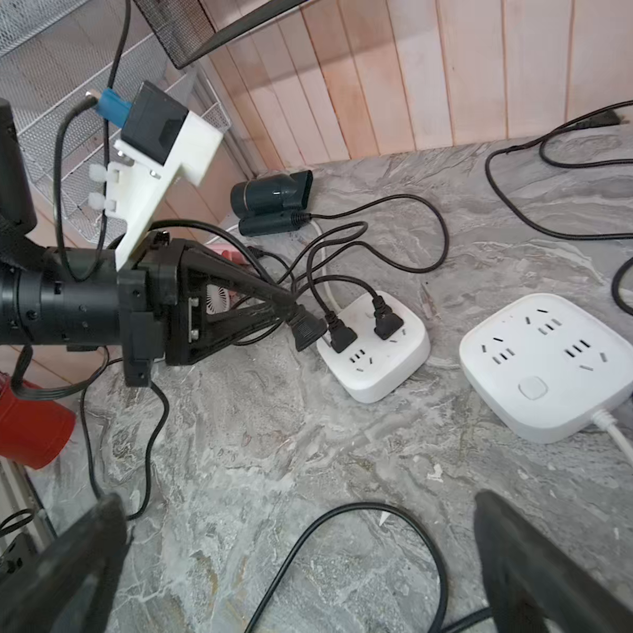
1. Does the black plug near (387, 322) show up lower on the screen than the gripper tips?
No
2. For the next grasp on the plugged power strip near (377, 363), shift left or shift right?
Right
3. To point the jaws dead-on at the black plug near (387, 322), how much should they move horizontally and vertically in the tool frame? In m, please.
Right by 0.082 m; down by 0.078 m
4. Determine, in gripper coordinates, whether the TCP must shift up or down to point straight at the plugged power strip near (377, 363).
Down
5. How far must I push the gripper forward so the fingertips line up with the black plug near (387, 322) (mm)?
249 mm
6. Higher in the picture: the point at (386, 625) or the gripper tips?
The gripper tips
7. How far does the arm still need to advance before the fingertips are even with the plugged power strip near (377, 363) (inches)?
8.8 in
